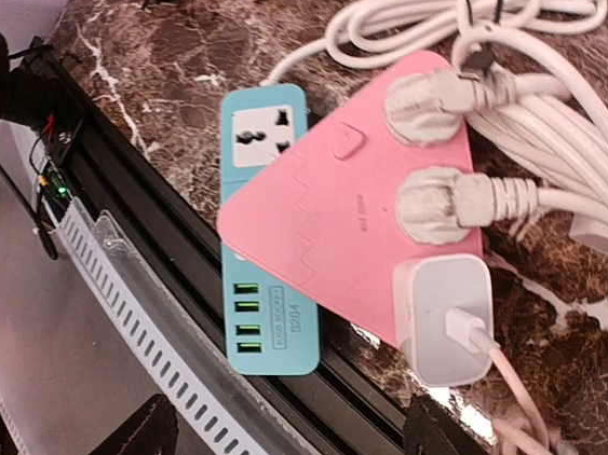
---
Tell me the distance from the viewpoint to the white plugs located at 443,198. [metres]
0.12
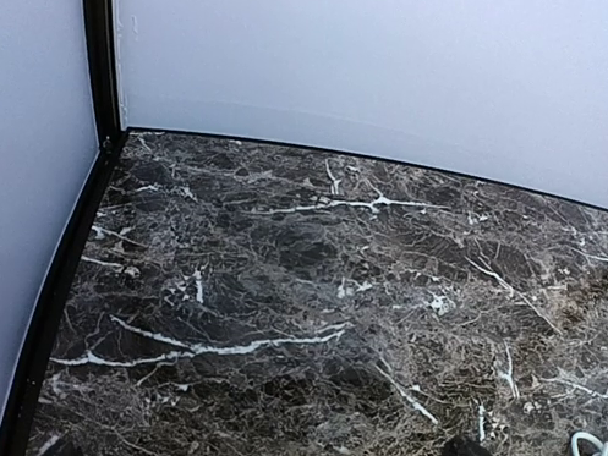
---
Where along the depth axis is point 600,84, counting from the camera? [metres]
0.54
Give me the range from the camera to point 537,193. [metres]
0.67
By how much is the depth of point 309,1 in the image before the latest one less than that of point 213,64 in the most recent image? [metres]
0.29
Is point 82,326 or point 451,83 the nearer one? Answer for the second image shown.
point 82,326
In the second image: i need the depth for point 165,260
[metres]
0.42
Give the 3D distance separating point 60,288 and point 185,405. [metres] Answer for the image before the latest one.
0.19
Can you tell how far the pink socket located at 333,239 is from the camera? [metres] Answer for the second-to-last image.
0.15
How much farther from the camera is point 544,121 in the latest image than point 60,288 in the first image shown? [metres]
0.28
